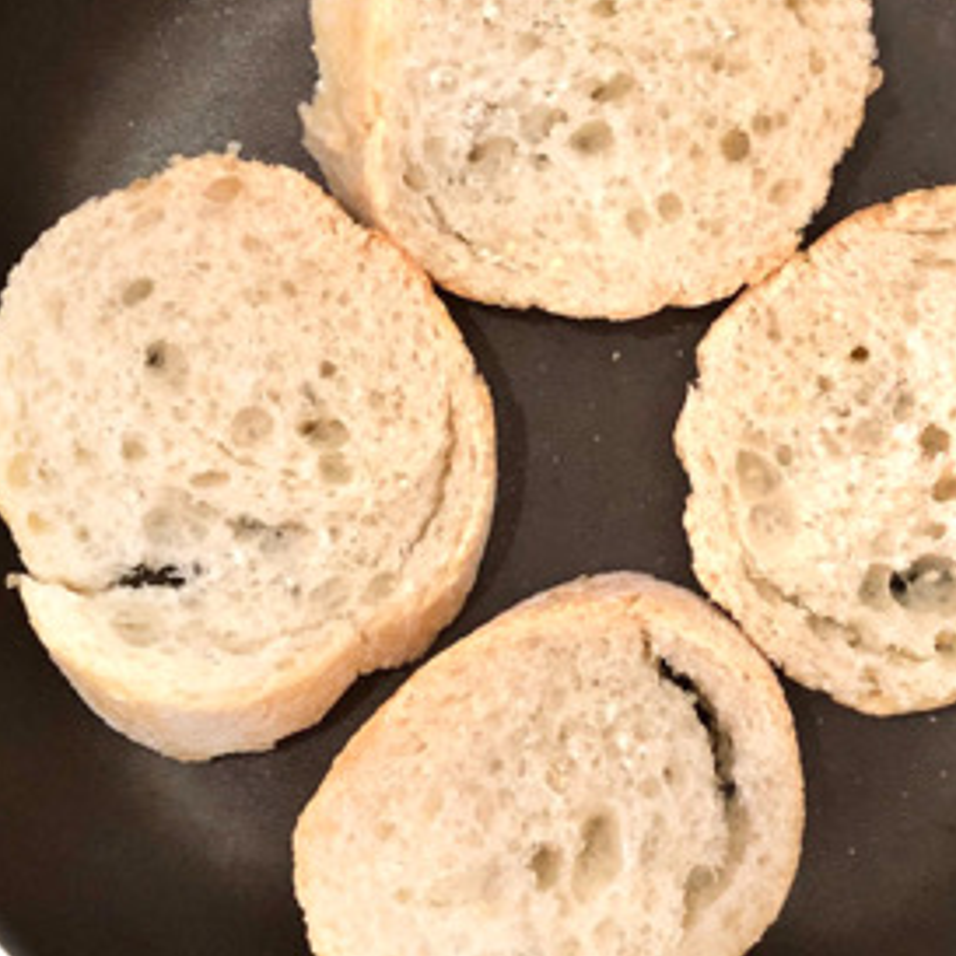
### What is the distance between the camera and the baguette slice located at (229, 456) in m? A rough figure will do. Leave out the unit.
0.38

